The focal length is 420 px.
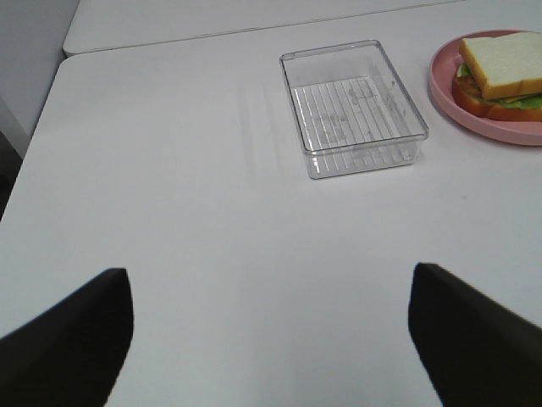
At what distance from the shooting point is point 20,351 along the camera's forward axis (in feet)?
0.250

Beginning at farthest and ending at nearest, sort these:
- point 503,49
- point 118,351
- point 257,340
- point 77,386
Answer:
point 503,49 > point 257,340 > point 118,351 > point 77,386

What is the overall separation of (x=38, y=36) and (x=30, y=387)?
2.220 ft

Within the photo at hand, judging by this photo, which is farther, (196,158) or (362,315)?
(196,158)

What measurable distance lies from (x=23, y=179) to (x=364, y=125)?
419 millimetres

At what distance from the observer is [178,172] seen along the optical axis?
0.492 m

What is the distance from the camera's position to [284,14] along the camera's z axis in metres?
0.711

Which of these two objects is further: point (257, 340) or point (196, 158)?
point (196, 158)

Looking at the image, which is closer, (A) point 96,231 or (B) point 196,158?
(A) point 96,231

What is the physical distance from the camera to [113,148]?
528 mm

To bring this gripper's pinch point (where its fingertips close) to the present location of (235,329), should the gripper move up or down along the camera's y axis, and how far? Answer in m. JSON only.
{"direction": "down", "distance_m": 0.094}

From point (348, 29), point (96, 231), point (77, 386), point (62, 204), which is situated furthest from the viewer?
point (348, 29)

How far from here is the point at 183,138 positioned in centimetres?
53.1

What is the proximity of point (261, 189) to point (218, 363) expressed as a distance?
189 mm

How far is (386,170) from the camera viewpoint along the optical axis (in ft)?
1.546

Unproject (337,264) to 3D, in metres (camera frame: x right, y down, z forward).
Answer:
(0.065, 0.076, 0.398)

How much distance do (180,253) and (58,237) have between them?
0.137 meters

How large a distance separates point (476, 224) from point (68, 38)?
2.242 feet

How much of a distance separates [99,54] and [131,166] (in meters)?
0.274

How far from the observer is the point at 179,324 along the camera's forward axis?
1.220 feet

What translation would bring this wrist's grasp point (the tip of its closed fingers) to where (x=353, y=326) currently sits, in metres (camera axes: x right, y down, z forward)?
(0.072, 0.089, 0.239)

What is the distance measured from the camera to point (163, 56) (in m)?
0.656

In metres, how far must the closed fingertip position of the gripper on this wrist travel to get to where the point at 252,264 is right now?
0.288

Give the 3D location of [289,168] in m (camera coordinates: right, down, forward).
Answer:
(0.023, -0.019, 0.485)

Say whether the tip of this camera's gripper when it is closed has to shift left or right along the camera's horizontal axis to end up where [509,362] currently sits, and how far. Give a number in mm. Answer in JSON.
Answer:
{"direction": "right", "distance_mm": 43}

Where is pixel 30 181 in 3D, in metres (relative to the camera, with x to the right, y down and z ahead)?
(-0.284, -0.004, 0.502)

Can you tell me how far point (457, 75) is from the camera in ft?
1.740
